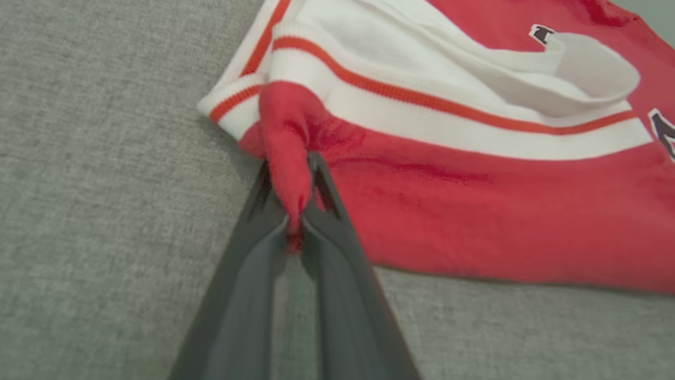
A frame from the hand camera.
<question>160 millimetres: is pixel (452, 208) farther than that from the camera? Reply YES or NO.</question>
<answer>NO</answer>
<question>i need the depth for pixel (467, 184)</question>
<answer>I'd say 12 centimetres.</answer>
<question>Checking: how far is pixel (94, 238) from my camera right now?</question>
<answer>8 centimetres.</answer>
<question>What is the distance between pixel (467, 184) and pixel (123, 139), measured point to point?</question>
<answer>Roughly 10 centimetres.</answer>
